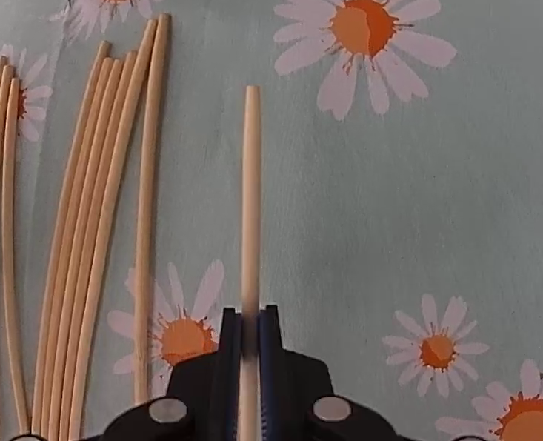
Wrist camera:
Input: closer to camera: point (47, 432) or point (350, 69)? Answer in a sentence.
Output: Weighing point (47, 432) against point (350, 69) for camera distance, the nearer is point (350, 69).
Input: Taking depth into account, what's the distance between point (305, 39) and point (350, 69)? Answer in a sentence.
Output: In the real scene, point (305, 39) and point (350, 69) are separated by 1.9 centimeters, point to point.
Input: Find the depth of point (201, 153). Answer in a sentence.
Output: The scene depth at point (201, 153) is 16.1 centimeters.
